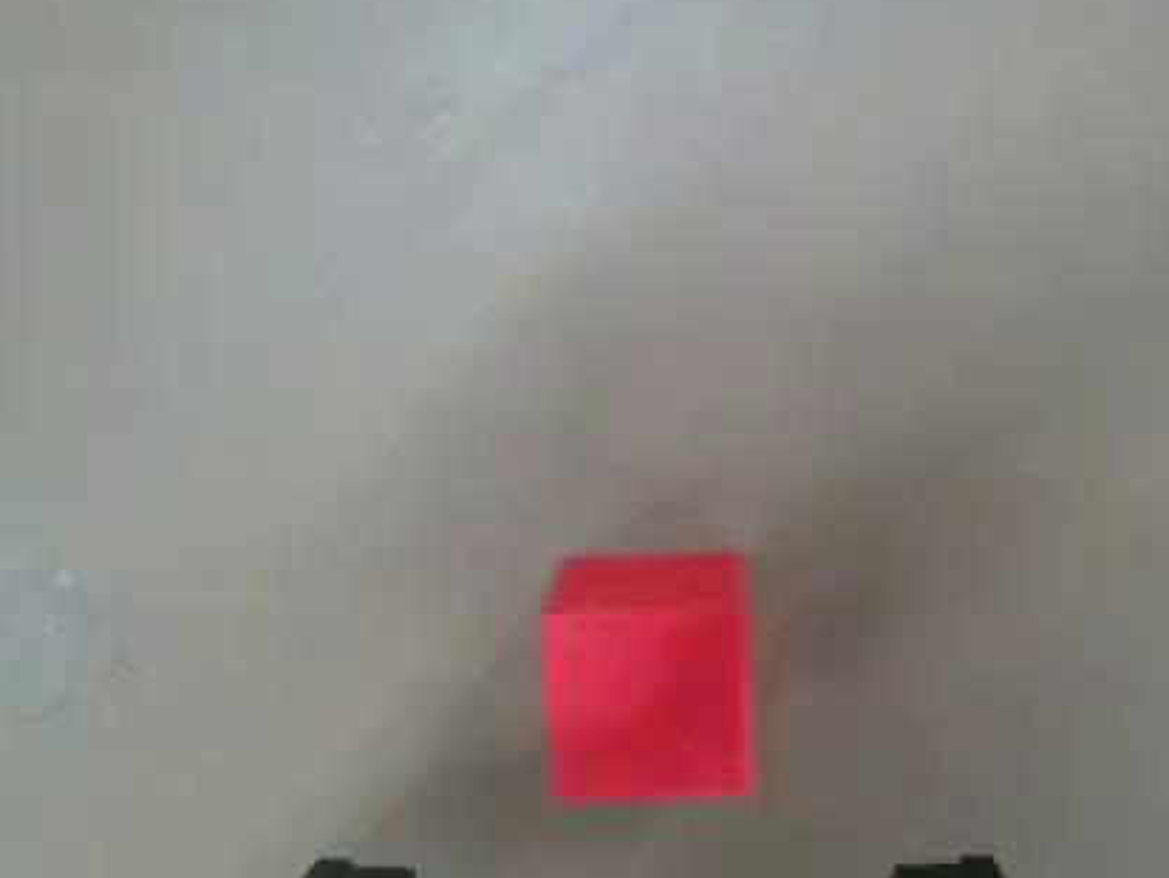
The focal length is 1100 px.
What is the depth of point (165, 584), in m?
0.212
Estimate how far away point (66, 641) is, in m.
0.214
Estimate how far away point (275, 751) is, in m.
0.221
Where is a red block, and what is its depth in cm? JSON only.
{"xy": [643, 635], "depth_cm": 18.3}
